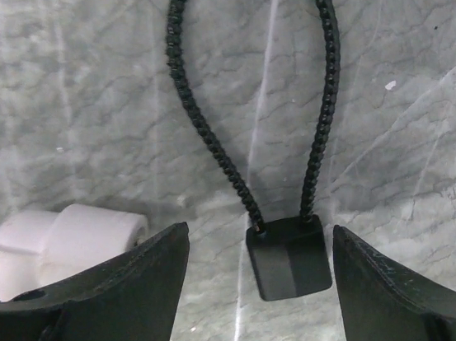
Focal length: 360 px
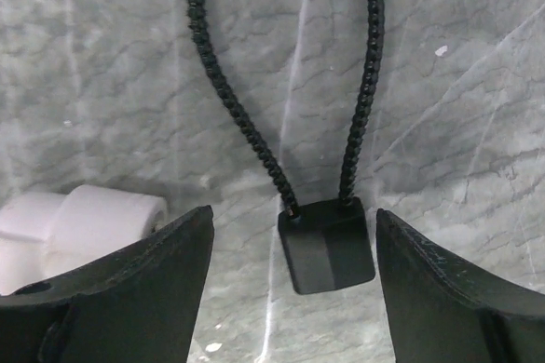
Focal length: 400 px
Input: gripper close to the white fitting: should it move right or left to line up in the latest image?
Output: Left
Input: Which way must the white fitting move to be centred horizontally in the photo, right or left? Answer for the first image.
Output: Right
